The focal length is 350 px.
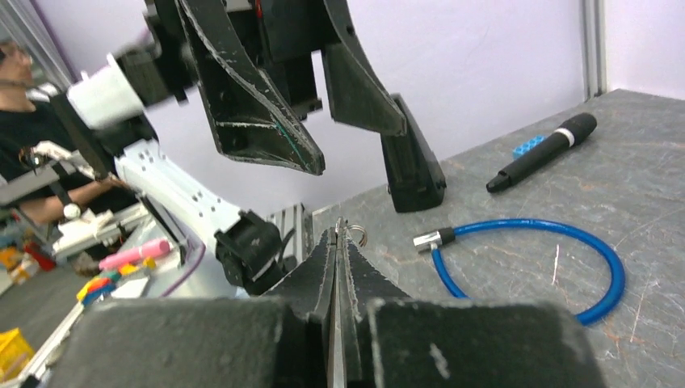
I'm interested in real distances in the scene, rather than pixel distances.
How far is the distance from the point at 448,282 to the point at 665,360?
205 millimetres

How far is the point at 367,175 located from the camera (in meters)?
0.823

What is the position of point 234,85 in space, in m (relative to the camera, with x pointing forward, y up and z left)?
(0.210, 0.067, 0.064)

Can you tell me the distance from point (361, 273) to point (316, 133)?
0.694 metres

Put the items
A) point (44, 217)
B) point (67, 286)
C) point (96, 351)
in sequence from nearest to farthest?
point (96, 351)
point (44, 217)
point (67, 286)

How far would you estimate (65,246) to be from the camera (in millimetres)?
1192

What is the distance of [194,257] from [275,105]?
2.335ft

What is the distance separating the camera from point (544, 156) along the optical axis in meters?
0.579

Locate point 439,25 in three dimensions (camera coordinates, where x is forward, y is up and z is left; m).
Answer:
(0.700, 0.343, -0.198)

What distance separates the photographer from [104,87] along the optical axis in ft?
1.307

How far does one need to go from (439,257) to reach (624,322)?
20.7cm

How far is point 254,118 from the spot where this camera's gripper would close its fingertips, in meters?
0.100

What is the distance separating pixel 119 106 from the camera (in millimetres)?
412

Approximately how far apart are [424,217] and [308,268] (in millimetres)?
527

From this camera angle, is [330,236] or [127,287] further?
[127,287]

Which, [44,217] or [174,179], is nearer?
[174,179]

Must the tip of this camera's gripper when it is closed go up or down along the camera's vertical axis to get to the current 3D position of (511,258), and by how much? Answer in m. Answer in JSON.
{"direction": "down", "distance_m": 0.064}

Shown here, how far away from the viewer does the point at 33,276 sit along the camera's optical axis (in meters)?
3.778

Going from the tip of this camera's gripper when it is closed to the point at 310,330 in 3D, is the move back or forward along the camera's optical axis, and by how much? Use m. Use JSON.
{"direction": "back", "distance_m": 0.105}

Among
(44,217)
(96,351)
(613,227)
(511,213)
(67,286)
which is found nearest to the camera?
(96,351)

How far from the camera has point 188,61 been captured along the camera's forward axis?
30.8cm

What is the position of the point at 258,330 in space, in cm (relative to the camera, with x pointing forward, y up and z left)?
(3.2, -1.3, 0.8)

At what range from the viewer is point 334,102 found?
0.261 m

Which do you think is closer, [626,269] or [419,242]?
[626,269]

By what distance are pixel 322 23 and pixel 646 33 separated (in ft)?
2.360

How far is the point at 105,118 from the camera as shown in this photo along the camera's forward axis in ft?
1.450

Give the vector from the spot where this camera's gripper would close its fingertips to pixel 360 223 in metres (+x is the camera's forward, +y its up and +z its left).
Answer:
(0.514, -0.036, -0.039)
